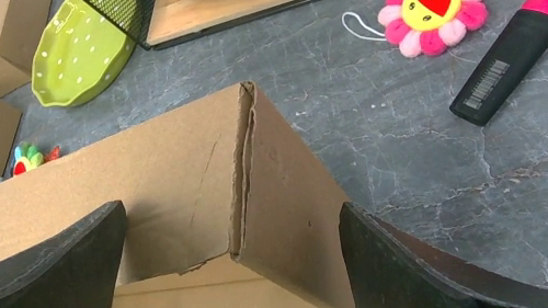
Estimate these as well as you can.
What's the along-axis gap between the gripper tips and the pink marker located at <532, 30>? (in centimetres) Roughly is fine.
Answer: Approx. 13 centimetres
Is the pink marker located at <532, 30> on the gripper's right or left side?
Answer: Right
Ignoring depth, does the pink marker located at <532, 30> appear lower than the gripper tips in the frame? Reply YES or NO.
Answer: NO
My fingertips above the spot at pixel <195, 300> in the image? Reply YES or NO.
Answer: YES
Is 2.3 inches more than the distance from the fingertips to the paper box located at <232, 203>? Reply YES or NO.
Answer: YES
